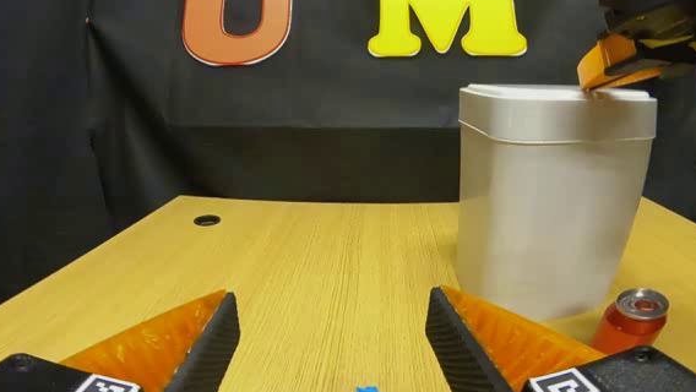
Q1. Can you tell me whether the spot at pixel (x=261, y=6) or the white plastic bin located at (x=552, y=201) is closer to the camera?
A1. The white plastic bin located at (x=552, y=201) is the nearer one.

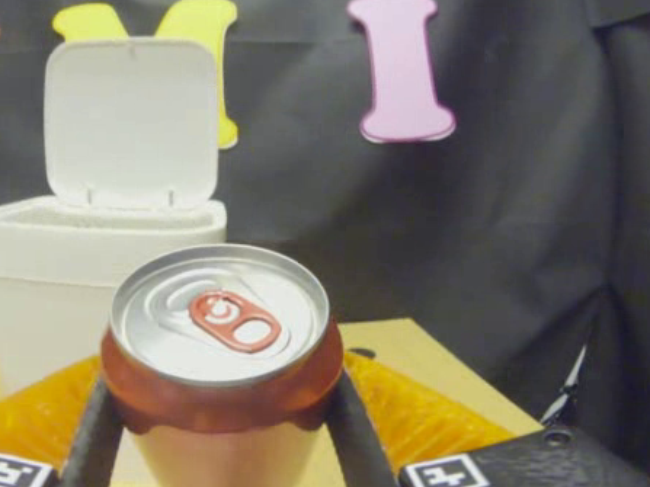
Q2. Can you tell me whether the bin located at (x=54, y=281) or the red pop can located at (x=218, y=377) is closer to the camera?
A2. The red pop can is the nearer one.

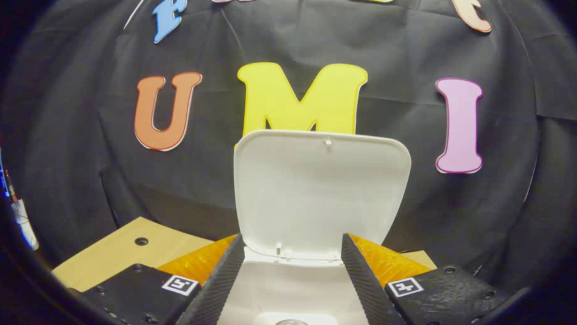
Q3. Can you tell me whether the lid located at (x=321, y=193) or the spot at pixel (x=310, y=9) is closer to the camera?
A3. The lid located at (x=321, y=193) is the nearer one.

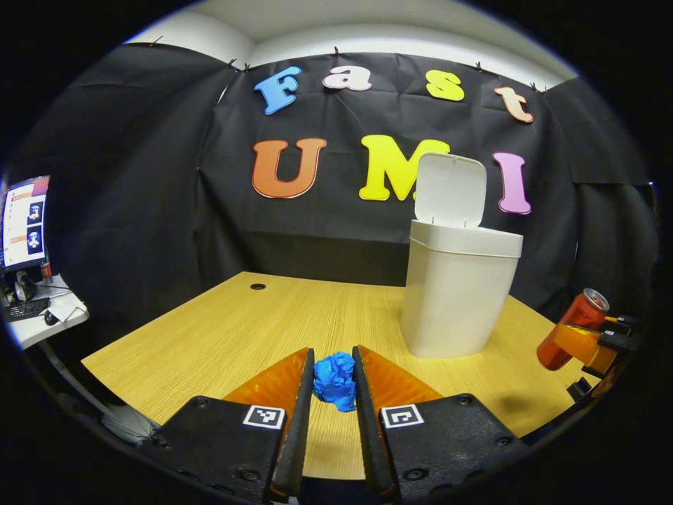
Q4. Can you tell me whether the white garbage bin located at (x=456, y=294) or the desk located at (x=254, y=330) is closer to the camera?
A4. The white garbage bin is the nearer one.

